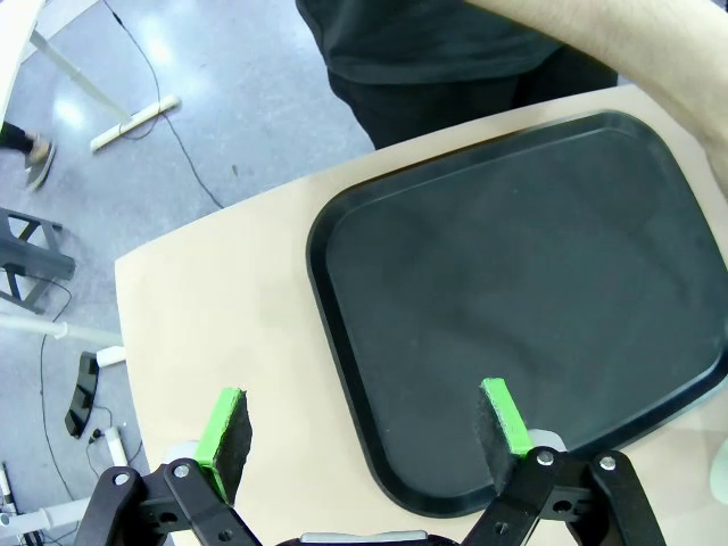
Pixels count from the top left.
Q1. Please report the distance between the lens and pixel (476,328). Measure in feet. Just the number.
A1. 1.0

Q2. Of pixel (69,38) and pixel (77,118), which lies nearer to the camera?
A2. pixel (77,118)

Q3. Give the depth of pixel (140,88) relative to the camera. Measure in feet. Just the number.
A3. 5.2

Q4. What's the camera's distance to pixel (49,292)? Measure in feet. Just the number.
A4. 4.6

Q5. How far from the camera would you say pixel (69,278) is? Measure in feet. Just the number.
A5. 4.6

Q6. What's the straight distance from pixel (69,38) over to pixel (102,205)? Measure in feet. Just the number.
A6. 5.4

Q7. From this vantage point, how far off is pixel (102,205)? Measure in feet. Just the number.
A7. 4.8

